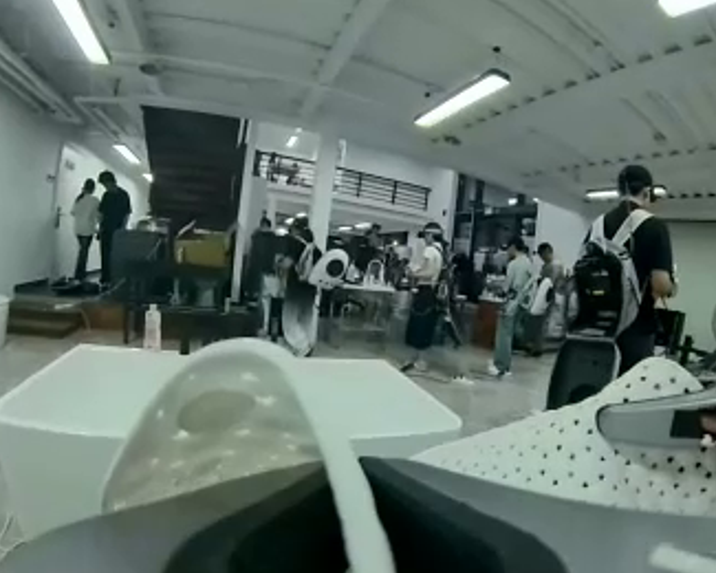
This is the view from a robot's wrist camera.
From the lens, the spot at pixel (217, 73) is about 314cm away.
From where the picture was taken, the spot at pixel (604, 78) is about 221cm away.
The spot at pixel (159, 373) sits 125cm from the camera.
